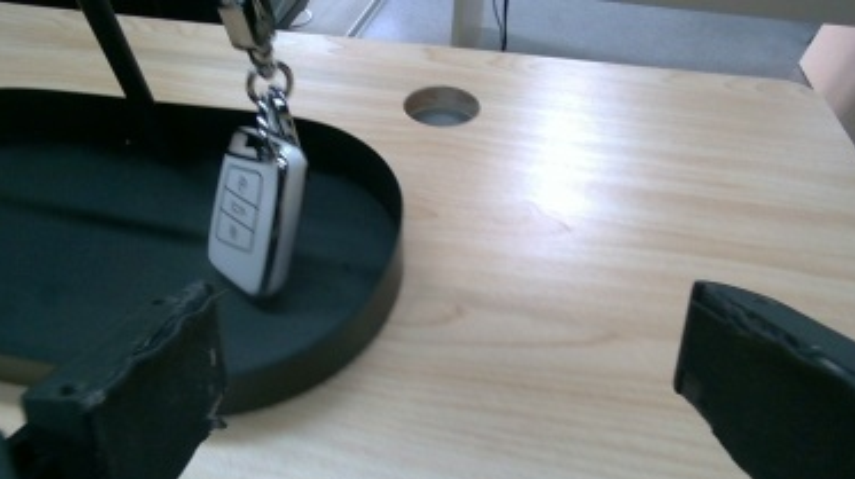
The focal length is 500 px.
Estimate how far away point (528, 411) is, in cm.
18.6
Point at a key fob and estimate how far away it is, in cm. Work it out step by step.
Position in the image: (267, 166)
Edges: (242, 287), (271, 134)
Size in pixels = √((271 − 242)² + (287 − 134)²) = 156 px
Physical size ≈ 6.4 cm
Distance = focal length × physical size ÷ size in pixels = 500 × 6.4 ÷ 156 = 20.5 cm
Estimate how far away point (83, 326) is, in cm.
20.8
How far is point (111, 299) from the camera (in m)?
0.22
